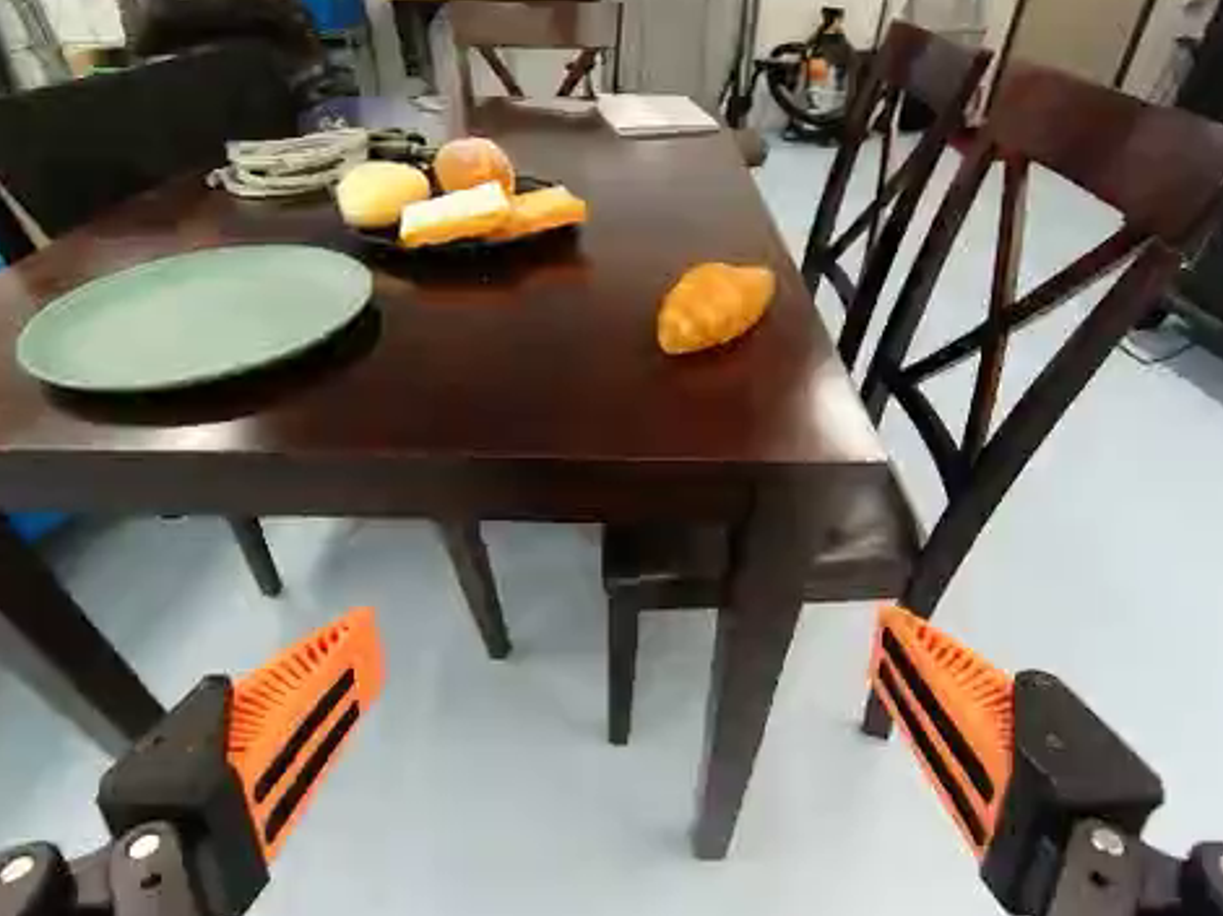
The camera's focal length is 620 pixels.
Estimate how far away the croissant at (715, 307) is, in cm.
50.9
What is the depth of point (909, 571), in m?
0.77
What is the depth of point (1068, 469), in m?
1.53
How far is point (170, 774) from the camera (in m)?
0.11
